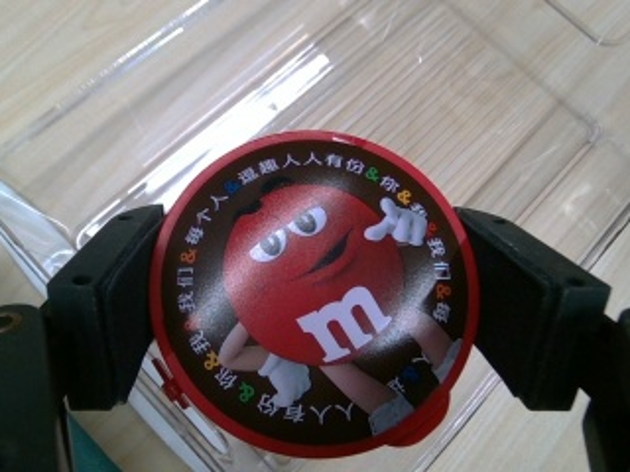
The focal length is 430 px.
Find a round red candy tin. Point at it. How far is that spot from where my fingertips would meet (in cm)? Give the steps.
Where the fingertips would meet: at (317, 243), depth ≈ 11.2 cm
Round red candy tin: at (312, 292), depth ≈ 7.1 cm
Ahead = object depth − fingertip depth = 7.1 − 11.2 = -4.1 cm
Right of the fingertips ≈ -0.5 cm
Down from the fingertips ≈ 0.7 cm
Total distance = √(ahead² + right² + down²) = √((-4.1)² + (-0.5)² + 0.7²) = 4.2 cm
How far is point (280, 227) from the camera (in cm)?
7.3
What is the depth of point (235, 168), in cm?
7.6
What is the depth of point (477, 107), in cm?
24.0
